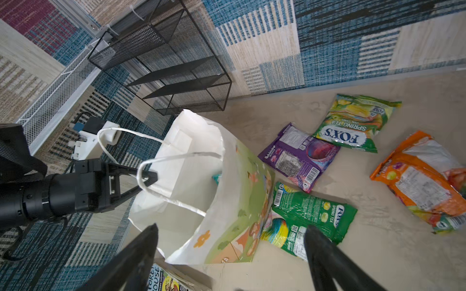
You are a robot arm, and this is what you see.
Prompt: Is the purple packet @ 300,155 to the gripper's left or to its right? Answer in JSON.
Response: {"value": "right"}

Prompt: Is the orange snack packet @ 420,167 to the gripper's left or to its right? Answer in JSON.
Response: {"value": "right"}

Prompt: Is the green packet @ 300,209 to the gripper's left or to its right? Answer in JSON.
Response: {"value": "right"}

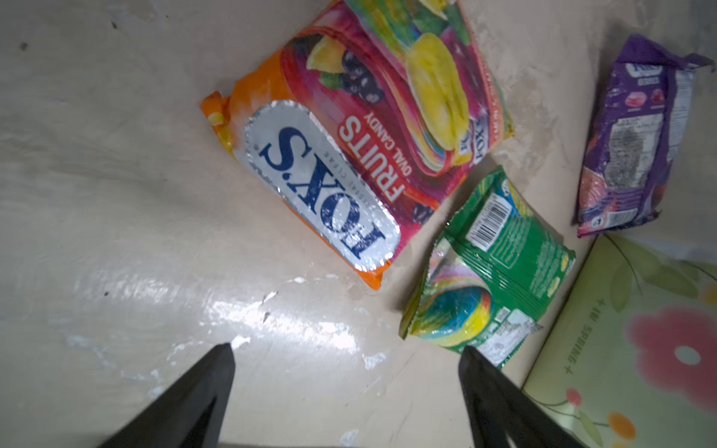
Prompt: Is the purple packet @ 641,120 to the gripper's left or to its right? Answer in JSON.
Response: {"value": "right"}

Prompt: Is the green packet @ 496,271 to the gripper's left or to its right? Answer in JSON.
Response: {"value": "right"}

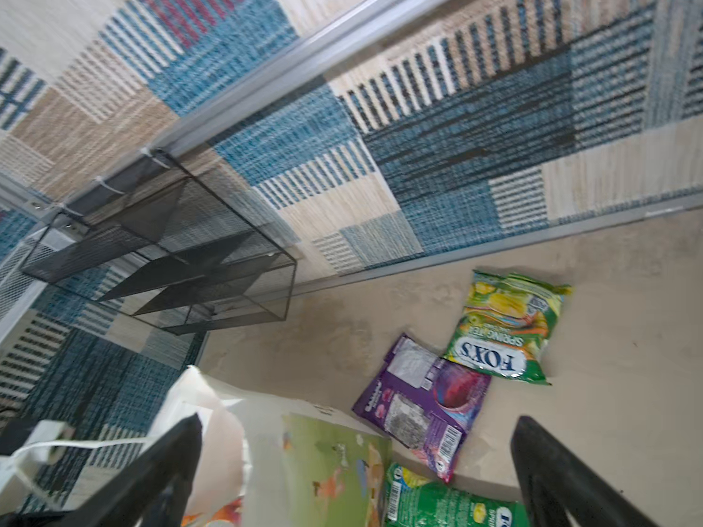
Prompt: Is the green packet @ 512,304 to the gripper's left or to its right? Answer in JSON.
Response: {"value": "right"}

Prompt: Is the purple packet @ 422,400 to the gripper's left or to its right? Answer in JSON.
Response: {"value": "right"}

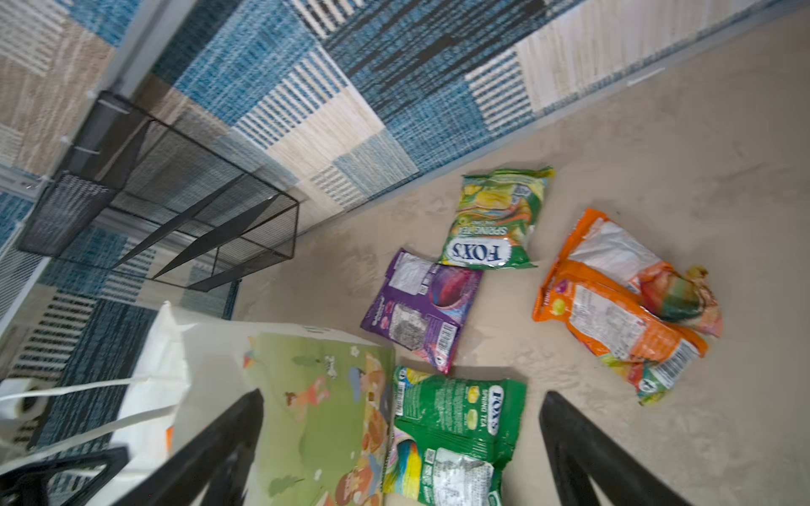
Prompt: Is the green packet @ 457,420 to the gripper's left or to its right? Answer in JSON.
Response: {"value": "right"}

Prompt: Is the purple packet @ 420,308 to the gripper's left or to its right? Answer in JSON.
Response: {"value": "right"}

